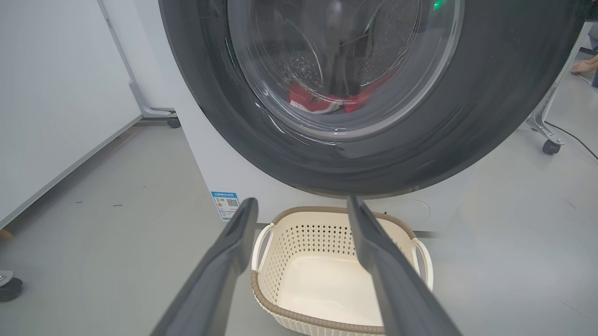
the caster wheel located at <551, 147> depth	33.9 in.
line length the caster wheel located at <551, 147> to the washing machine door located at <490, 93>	36.6 in.
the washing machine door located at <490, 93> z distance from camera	11.8 in.
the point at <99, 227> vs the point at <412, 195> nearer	The point at <412, 195>.
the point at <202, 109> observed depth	15.9 in.
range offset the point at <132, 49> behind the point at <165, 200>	8.9 in.
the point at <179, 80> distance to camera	15.6 in.
